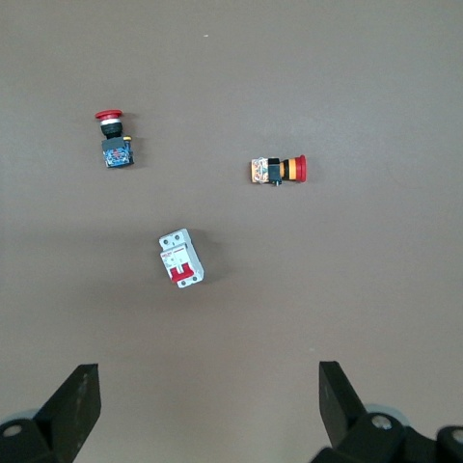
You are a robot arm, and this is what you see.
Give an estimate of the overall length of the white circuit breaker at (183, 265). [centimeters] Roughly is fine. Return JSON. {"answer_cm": 8}
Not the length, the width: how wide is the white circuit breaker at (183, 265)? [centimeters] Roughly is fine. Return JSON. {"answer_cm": 5}
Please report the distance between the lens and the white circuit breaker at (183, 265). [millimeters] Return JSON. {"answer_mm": 505}
